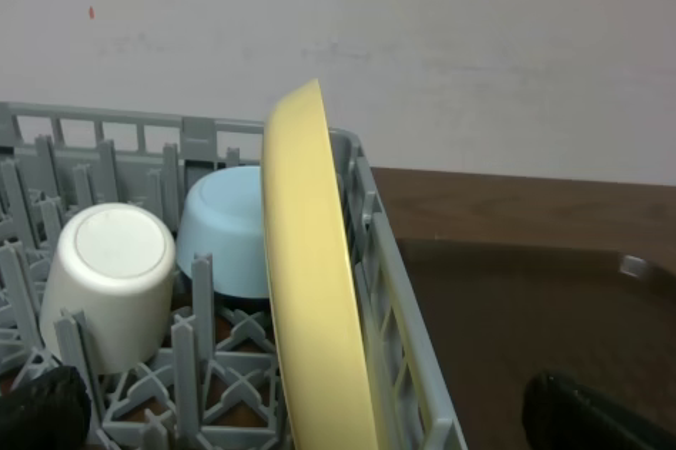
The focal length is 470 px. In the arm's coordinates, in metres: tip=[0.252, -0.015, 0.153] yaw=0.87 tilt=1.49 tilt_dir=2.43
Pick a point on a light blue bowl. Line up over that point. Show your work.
Light blue bowl: at (220, 231)
Where the gripper would land: below the image
Error right in the image ≈ -0.045 m
Error up in the image ≈ 0.190 m
Image right, in the arm's axes = (cos(yaw), sin(yaw)) = (cos(0.87), sin(0.87)) = (0.645, 0.764)
Image up, in the arm's axes = (-sin(yaw), cos(yaw)) = (-0.764, 0.645)
Move = error right × image right + error up × image up = -0.045 × (0.645, 0.764) + 0.190 × (-0.764, 0.645) = (-0.174, 0.088) m
New position = tip + move = (0.252, -0.015) + (-0.174, 0.088) = (0.078, 0.073) m
Length of the move = √((-0.174)² + 0.088²) = 0.195 m
Lined up to begin with (within 0.02 m)? 0.195 ≥ 0.02, so no
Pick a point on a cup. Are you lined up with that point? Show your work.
Cup: at (113, 265)
Where the gripper would land: below the image
Error right in the image ≈ -0.087 m
Error up in the image ≈ 0.122 m
Image right, in the arm's axes = (cos(yaw), sin(yaw)) = (cos(0.87), sin(0.87)) = (0.645, 0.764)
Image up, in the arm's axes = (-sin(yaw), cos(yaw)) = (-0.764, 0.645)
Move = error right × image right + error up × image up = -0.087 × (0.645, 0.764) + 0.122 × (-0.764, 0.645) = (-0.149, 0.012) m
New position = tip + move = (0.252, -0.015) + (-0.149, 0.012) = (0.103, -0.003) m
Length of the move = √((-0.149)² + 0.012²) = 0.149 m
Lined up (within 0.02 m)? 0.149 ≥ 0.02, so no
